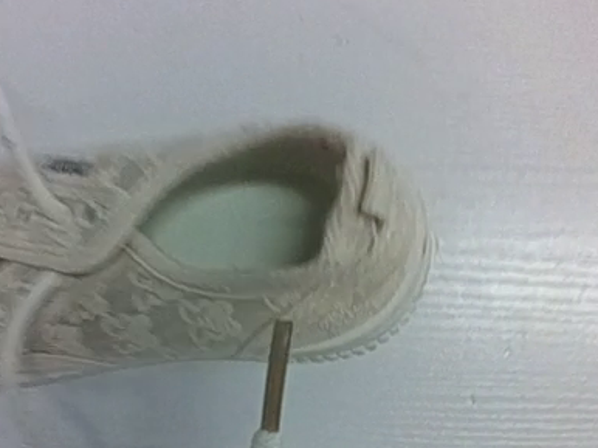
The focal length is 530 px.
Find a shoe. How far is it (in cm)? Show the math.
Pixel: (134, 292)
Opposite edges: (133, 148), (152, 362)
Apparent size = sqrt((152 - 133)^2 + (362 - 148)^2) = 215 px
Physical size: about 6.4 cm
Distance from the camera = focal length * physical size / apparent size = 530 * 6.4 / 215 = 15.8 cm
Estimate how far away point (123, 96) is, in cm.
21.7
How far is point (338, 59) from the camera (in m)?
0.203
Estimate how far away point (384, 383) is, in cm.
19.7
